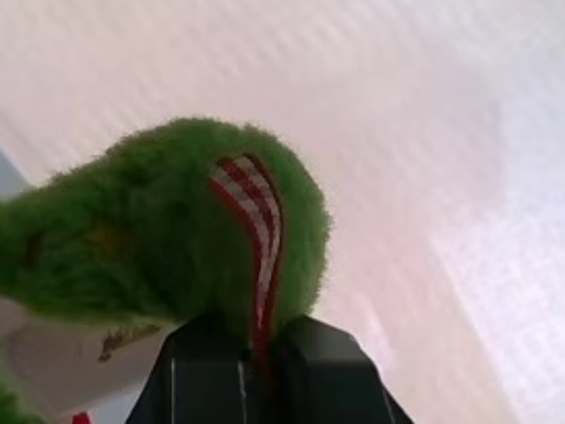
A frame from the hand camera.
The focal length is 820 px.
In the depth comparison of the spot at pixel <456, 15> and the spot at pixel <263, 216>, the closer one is the spot at pixel <263, 216>.
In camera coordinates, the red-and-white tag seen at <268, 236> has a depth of 93 millimeters.
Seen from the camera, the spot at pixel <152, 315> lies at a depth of 106 millimeters.
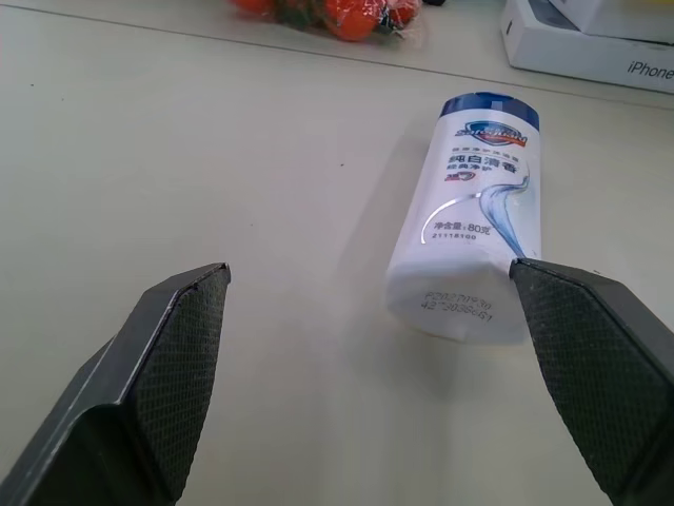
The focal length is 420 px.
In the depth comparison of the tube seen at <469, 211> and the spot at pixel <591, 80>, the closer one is the tube seen at <469, 211>.
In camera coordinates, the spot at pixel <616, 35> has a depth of 306 millimeters.
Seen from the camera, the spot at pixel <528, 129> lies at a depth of 187 millimeters.
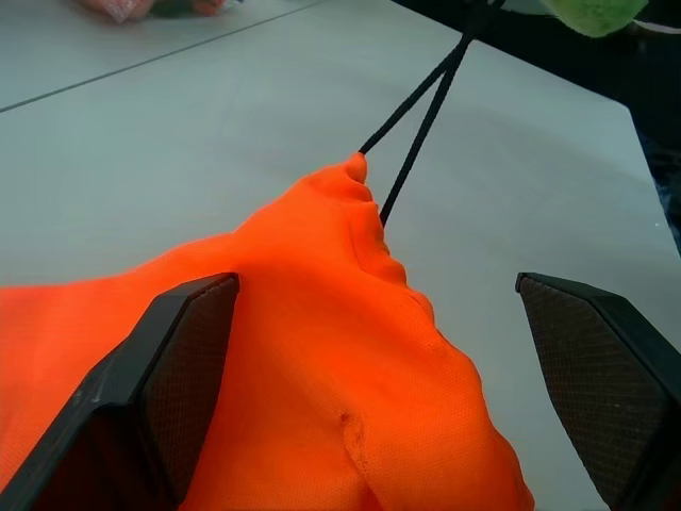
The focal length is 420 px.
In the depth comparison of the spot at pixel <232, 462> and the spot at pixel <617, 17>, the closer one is the spot at pixel <232, 462>.
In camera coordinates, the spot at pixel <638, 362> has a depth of 62 millimeters.
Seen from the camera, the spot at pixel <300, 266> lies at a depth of 101 millimeters.
